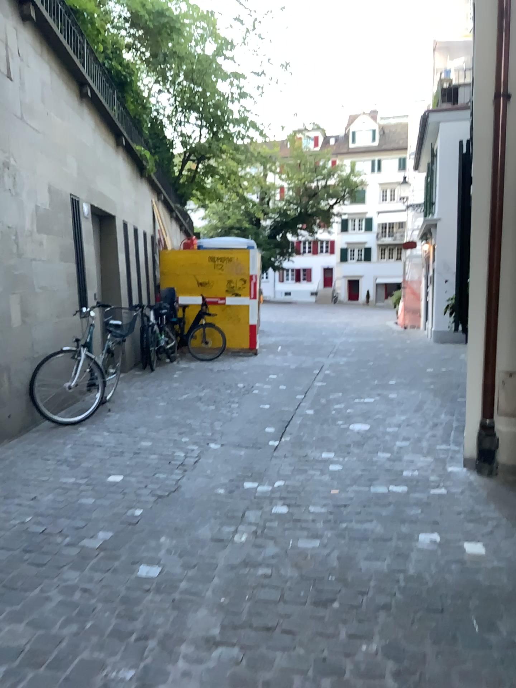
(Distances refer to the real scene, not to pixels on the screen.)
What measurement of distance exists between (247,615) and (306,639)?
0.88ft

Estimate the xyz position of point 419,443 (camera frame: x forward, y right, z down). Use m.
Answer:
(4.62, 1.31, 0.86)

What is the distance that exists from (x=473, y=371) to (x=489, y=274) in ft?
2.12

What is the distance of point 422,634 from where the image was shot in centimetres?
211

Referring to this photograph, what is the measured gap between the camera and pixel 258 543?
115 inches

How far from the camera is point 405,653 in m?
2.00

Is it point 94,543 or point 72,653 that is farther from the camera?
point 94,543

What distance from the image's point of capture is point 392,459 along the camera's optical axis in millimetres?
4242

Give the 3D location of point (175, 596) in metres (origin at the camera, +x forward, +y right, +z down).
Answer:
(2.37, -0.34, 1.08)

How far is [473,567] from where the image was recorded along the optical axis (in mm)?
2602

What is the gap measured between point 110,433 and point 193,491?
5.30ft

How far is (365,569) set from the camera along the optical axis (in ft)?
8.52

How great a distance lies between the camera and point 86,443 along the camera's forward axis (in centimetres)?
461

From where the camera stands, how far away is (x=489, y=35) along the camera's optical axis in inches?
147

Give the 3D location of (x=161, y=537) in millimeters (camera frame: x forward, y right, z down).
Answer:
(2938, -491, 1031)

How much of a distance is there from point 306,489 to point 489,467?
124 cm

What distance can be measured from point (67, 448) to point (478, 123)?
3.77 meters

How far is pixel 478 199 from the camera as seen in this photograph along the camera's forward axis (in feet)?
12.4

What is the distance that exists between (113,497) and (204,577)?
3.65ft
